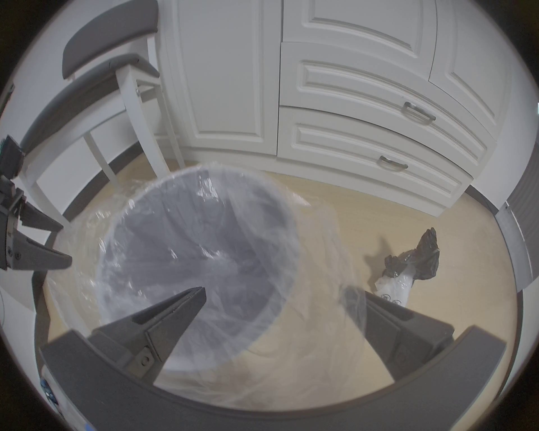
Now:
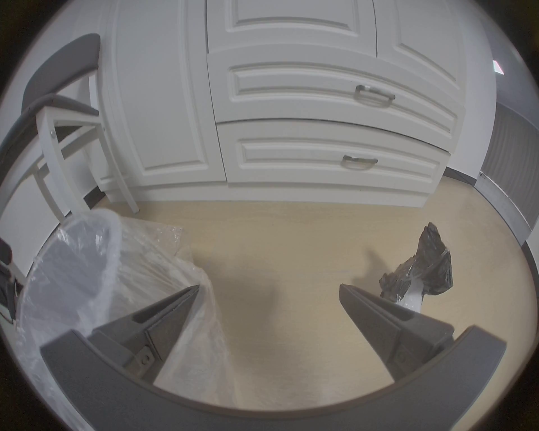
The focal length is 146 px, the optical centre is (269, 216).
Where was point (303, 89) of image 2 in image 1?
[361, 94]
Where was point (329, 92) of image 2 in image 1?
[382, 102]
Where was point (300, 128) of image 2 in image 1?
[350, 126]
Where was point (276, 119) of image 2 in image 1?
[332, 114]
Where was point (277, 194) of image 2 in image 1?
[317, 175]
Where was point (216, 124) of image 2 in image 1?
[279, 106]
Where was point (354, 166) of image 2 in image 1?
[387, 167]
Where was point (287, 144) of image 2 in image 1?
[336, 135]
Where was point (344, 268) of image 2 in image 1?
[360, 246]
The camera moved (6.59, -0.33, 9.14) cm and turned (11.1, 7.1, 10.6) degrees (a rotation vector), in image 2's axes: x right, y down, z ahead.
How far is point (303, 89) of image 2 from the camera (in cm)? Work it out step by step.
Match in image 1: (361, 94)
Lens distortion: too large to triangulate
Depth ~ 26.2 cm
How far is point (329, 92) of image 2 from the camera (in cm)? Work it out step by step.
Match in image 1: (382, 102)
Lens distortion: too large to triangulate
Depth ~ 25.8 cm
